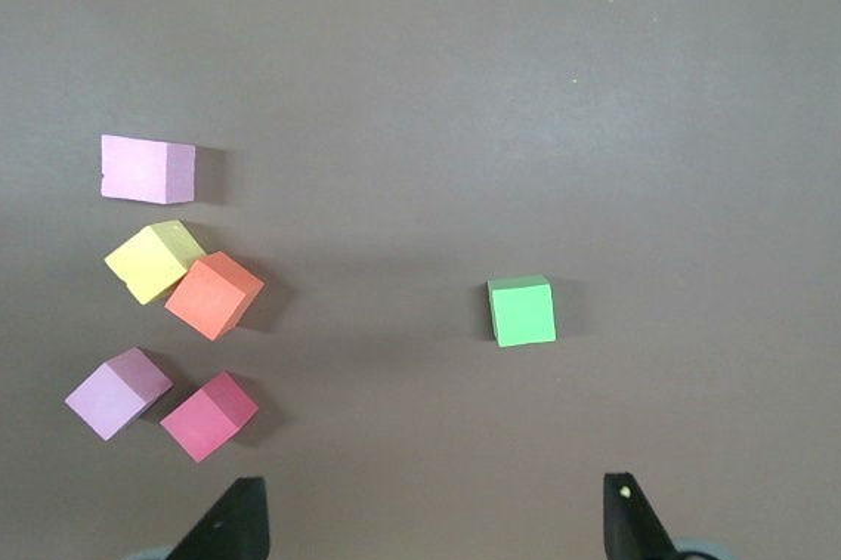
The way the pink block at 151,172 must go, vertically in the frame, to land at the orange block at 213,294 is down.
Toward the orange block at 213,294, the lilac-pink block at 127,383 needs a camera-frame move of 0.095m to the right, 0.092m up and 0.012m back.
